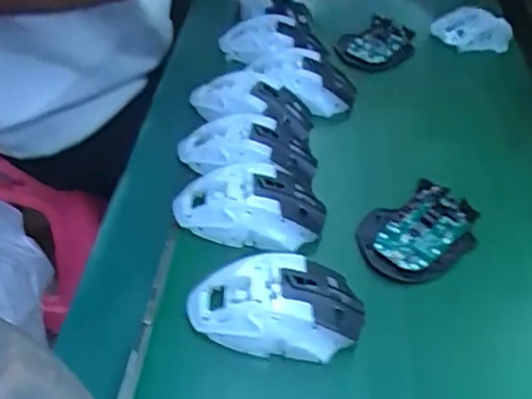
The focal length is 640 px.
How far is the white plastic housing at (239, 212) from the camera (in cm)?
49.6
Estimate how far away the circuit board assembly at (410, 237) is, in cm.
51.9
